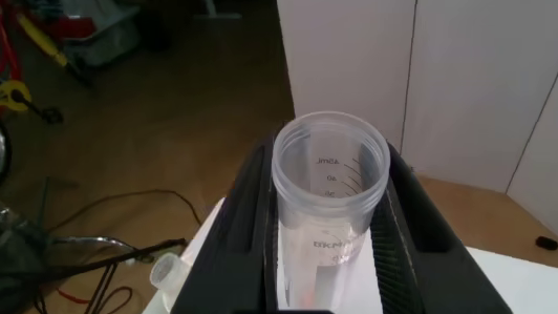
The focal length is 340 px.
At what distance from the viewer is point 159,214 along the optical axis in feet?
5.164

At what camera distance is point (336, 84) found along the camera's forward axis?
1.068 m

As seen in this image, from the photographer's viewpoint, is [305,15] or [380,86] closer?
[305,15]

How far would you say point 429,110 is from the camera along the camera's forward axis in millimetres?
1169

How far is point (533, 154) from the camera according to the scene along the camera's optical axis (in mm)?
1081

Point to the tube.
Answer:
(330, 195)

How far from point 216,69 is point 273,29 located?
68.1 centimetres

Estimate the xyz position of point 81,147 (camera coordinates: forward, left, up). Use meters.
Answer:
(2.102, 1.210, 0.058)

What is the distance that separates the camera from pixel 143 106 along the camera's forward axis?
2316mm

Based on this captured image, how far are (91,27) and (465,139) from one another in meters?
3.123

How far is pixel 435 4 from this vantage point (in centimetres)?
93.9

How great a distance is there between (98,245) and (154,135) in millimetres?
765

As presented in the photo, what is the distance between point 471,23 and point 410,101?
0.319m

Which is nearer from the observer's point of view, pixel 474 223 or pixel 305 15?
pixel 305 15

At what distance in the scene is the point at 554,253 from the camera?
108.8 centimetres

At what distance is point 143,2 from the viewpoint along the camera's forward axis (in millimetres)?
3050

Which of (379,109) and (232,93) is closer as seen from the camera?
(379,109)

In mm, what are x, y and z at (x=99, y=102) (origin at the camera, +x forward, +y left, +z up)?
(2475, 1296, 393)
